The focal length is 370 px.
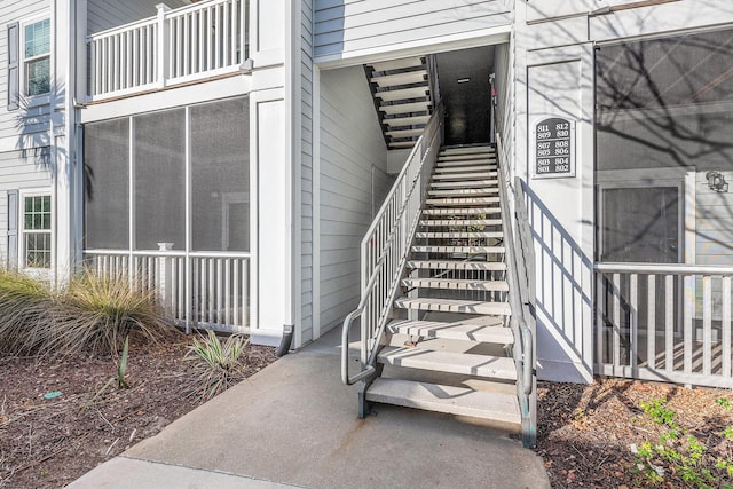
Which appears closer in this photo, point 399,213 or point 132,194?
point 399,213

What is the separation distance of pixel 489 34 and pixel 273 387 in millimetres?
4013

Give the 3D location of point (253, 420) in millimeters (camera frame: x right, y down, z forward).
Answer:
(-809, 1265, 2654)

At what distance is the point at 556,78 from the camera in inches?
131

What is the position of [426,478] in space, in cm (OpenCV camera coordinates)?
(33, 128, 204)

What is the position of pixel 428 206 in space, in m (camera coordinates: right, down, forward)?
(0.92, -0.56, 5.45)

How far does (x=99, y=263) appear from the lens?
17.6 ft

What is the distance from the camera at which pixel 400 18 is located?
403 cm

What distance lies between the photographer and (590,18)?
3.23m

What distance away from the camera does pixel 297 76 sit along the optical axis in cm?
409

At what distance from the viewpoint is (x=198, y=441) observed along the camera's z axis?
7.88 ft

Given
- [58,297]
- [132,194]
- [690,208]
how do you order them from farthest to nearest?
[132,194], [58,297], [690,208]

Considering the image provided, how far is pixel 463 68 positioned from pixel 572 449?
7465mm

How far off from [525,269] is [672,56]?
236 cm

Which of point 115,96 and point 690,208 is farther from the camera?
point 115,96

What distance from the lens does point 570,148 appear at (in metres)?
3.30

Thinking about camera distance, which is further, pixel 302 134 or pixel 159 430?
pixel 302 134

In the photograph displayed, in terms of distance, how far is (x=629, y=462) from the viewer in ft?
7.02

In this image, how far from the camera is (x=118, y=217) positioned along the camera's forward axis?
5.21m

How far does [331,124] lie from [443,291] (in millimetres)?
3638

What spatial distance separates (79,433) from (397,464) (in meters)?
2.17

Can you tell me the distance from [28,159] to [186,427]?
6.41 m

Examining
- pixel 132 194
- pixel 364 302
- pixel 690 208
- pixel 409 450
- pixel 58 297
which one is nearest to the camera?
pixel 409 450
